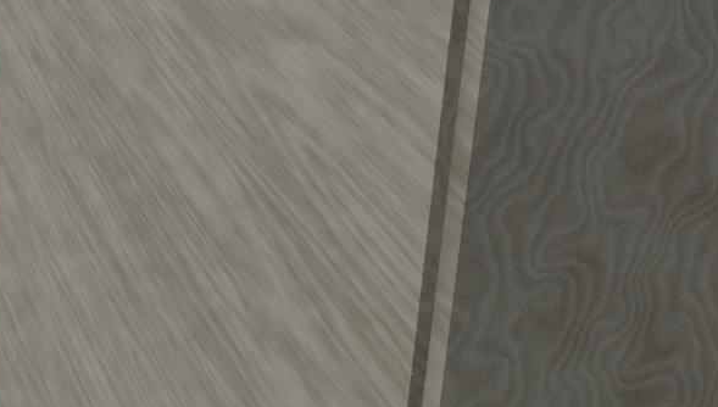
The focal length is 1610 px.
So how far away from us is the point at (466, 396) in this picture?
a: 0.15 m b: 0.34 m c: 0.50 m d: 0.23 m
b
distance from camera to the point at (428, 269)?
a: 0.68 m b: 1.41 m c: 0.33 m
c
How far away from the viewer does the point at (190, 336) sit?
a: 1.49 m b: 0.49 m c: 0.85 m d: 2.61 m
b
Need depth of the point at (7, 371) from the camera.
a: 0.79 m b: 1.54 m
a
